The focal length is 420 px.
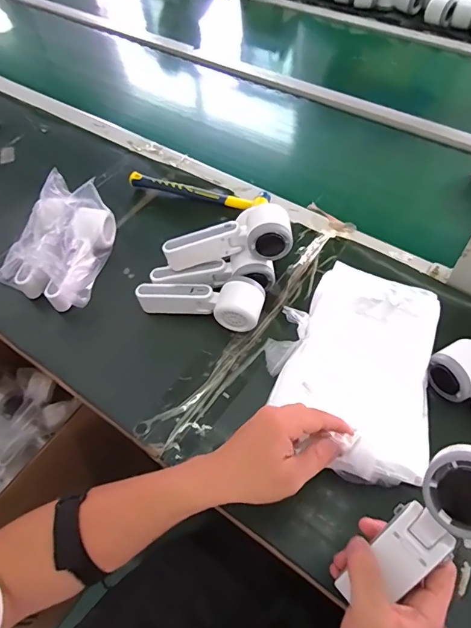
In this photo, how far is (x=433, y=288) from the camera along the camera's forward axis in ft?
1.89

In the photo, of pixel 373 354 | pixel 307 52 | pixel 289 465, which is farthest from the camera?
pixel 307 52

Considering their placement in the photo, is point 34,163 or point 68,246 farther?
point 34,163

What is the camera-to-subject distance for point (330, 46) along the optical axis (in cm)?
166.4

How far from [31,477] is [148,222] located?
0.43 metres

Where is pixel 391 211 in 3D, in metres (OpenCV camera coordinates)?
(0.264, -0.173, 0.713)

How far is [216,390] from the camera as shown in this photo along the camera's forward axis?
0.52 m

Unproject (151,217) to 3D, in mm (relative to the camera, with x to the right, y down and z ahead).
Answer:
(-141, -163, 719)

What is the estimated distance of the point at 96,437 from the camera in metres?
0.68

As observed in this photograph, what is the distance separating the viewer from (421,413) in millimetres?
458

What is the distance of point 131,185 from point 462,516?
0.66m

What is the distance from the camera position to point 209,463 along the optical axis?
0.38 m

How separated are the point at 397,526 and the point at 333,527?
11.9 centimetres

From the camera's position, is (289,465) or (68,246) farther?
(68,246)

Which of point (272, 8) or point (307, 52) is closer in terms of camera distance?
point (272, 8)

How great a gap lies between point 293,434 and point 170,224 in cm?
45.3

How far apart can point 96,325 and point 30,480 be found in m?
0.25

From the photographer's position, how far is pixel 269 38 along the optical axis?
1300 mm

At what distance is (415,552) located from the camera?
323mm

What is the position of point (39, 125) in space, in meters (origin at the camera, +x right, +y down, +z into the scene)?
(-0.397, -0.384, 0.867)

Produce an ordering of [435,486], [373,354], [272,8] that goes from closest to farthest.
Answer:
[435,486] < [373,354] < [272,8]

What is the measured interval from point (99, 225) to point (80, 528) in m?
0.42

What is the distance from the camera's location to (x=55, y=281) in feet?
1.89
